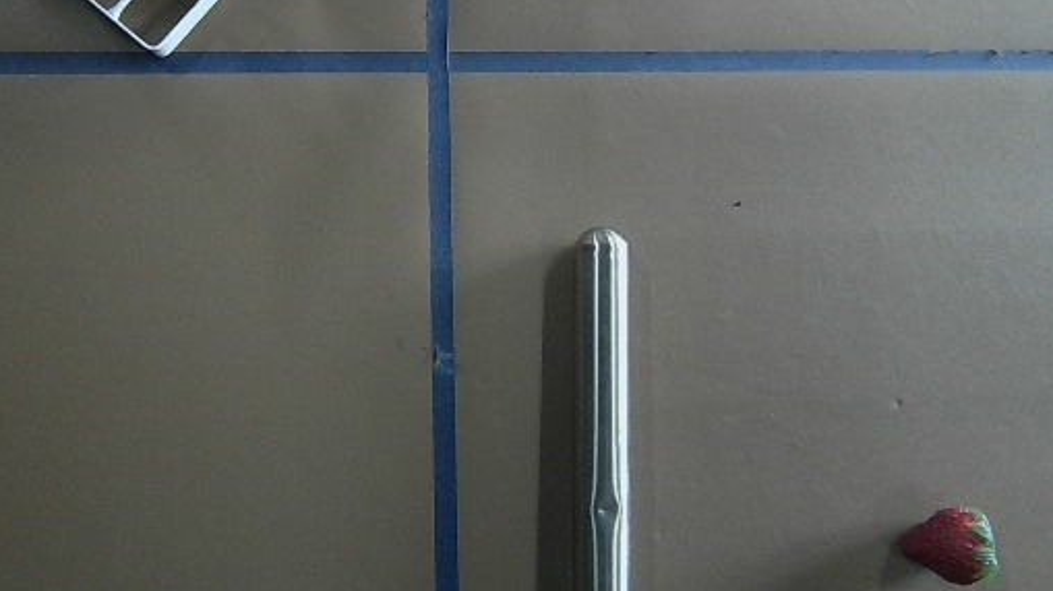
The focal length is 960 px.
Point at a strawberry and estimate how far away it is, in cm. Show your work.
Location: (952, 544)
Endpoints: (905, 553), (993, 541)
Size in pixels = √((993 − 905)² + (553 − 541)²) = 89 px
Real size ≈ 3.6 cm
Distance = focal length × real size ÷ size in pixels = 960 × 3.6 ÷ 89 = 38.8 cm
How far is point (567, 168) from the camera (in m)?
0.435
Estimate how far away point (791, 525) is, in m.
0.424
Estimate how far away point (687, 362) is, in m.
0.429
